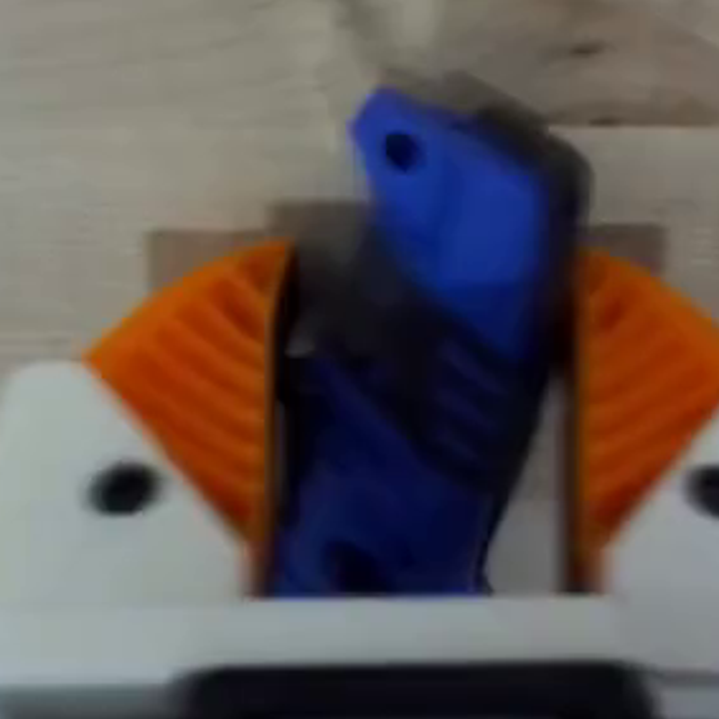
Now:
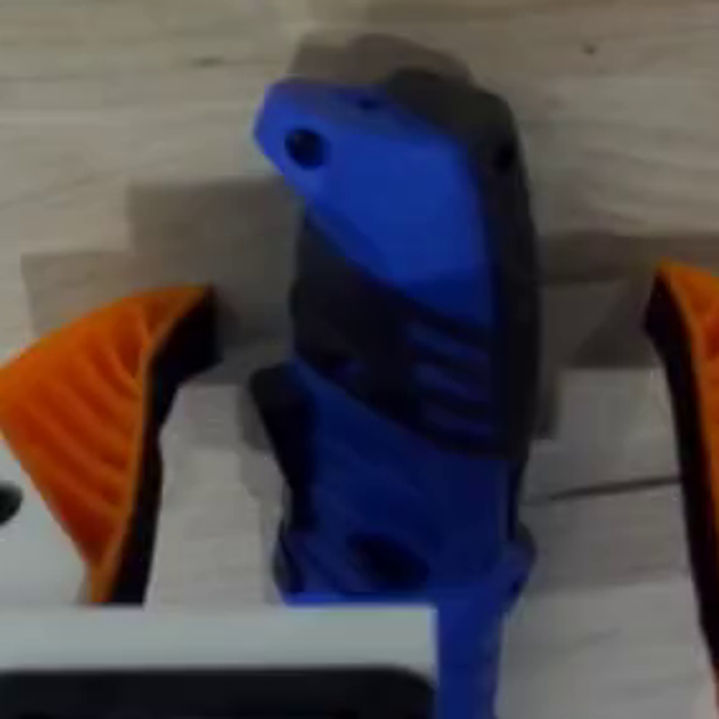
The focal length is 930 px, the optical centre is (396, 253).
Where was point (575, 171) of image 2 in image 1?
[674, 21]
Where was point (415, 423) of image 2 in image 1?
moved
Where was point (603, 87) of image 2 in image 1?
out of view
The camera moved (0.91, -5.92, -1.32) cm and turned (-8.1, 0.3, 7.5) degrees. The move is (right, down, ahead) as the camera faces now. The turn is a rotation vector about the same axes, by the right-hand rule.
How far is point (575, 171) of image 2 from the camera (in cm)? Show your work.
Match in image 1: (674, 21)
Lens distortion: small
Without the rotation = (674, 21) rotated by (8.1, -0.3, -7.5) degrees = (639, -160)
Shift in y = -160 - 171 = -331 px
Pixels from centre = -160 - 253 = -413 px
Depth = (focal length * move down - pixels from centre * move ahead) / shift = (930 * (-5.92) - (-413) * (-1.32)) / (-331) = (-5505.6 - 545.16) / (-331) = -6050.76 / (-331) = 18.3 cm
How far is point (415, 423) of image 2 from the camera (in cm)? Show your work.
Match in image 1: it moved, so can't triangulate
Estimated depth ≈ 18.0 cm
